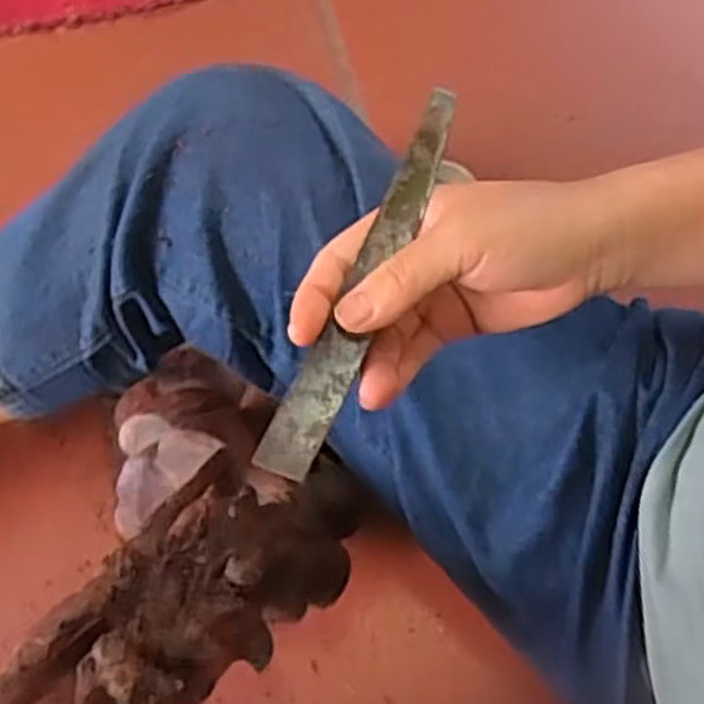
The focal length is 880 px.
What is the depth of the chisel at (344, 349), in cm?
35.5
